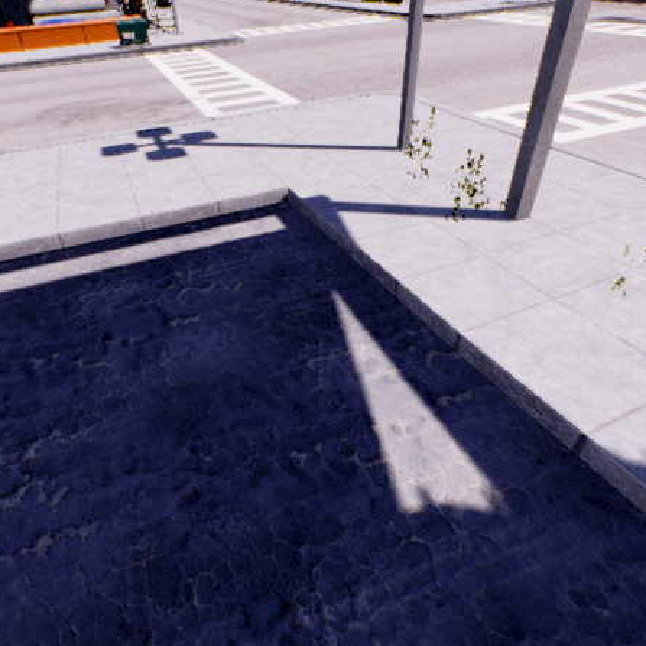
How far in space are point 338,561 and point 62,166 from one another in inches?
366

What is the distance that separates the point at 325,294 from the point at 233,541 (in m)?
3.62

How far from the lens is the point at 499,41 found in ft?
70.0

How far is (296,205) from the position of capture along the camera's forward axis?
309 inches

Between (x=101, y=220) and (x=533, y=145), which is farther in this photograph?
(x=101, y=220)

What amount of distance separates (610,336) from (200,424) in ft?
13.9

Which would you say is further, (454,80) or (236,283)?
(454,80)

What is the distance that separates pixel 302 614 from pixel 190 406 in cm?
240

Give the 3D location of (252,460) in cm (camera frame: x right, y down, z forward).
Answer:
(-72, 137, 452)

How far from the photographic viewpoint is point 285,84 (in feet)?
52.5

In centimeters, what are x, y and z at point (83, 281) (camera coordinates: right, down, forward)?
(-364, -63, 675)

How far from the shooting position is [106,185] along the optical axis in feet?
27.3

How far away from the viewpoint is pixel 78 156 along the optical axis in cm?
971

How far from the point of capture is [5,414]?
4864 millimetres

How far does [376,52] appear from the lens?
66.9ft

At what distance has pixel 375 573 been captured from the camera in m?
3.77

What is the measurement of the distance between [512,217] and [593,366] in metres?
3.04

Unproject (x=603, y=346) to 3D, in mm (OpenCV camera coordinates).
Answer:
(2647, 229, 4610)

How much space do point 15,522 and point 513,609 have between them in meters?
4.30

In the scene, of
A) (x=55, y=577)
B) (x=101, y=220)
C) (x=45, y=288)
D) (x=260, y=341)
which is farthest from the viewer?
(x=101, y=220)

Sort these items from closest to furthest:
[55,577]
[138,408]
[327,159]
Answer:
1. [55,577]
2. [138,408]
3. [327,159]

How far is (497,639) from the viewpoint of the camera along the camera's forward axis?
11.3ft

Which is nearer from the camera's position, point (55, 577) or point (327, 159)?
point (55, 577)
